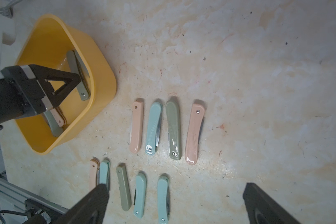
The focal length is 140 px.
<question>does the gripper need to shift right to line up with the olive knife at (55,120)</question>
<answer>No</answer>
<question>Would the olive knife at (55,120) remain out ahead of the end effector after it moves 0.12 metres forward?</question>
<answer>Yes</answer>
